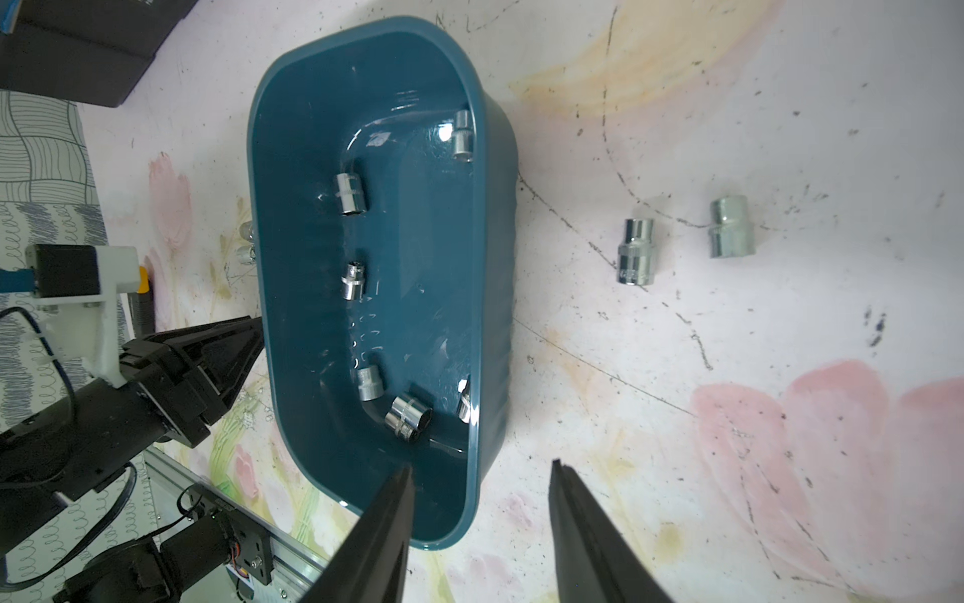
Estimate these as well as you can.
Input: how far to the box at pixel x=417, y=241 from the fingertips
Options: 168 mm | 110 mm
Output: 168 mm
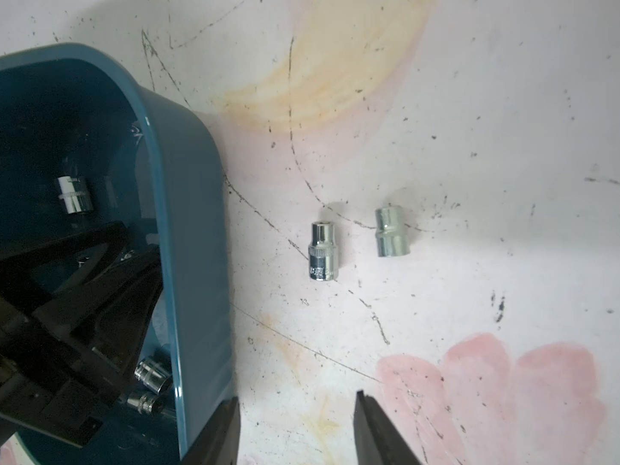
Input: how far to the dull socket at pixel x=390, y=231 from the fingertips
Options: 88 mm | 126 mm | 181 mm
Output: 88 mm
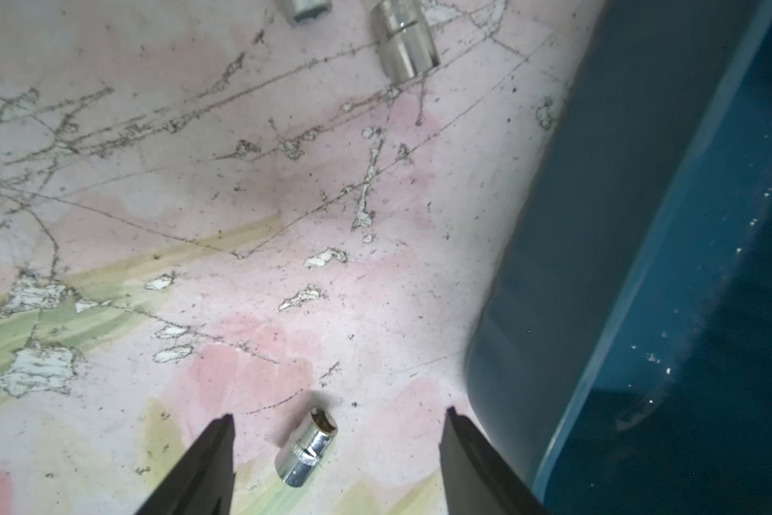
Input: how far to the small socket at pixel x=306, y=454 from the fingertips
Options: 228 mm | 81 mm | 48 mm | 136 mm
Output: 81 mm
